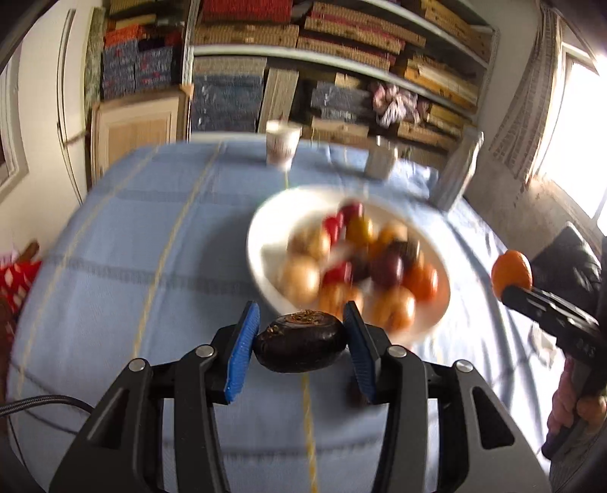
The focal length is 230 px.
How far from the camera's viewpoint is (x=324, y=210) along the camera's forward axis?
342 mm

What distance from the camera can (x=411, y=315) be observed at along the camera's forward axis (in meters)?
0.197

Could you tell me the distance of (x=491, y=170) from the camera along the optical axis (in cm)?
114.5

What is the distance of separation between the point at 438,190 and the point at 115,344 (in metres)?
0.616

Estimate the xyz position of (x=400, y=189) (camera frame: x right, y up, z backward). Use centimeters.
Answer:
(23.2, 14.1, -49.4)

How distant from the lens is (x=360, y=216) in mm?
295

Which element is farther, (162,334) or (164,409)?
(162,334)

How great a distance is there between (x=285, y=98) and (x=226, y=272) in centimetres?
120.5

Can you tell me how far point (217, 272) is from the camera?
24.5 cm

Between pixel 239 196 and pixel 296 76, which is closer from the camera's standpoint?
pixel 239 196

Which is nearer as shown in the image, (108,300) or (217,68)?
(108,300)

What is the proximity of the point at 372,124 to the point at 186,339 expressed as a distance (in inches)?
56.27

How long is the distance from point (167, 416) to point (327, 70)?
150.9cm

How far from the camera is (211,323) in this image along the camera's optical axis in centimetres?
20.1

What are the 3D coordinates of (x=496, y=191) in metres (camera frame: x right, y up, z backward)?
(1.357, 0.404, -1.143)

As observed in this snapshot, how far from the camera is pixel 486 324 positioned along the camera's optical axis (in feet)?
0.810

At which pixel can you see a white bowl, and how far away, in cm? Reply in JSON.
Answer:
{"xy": [265, 243], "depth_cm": 26.3}

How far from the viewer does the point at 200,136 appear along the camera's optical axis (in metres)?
1.137
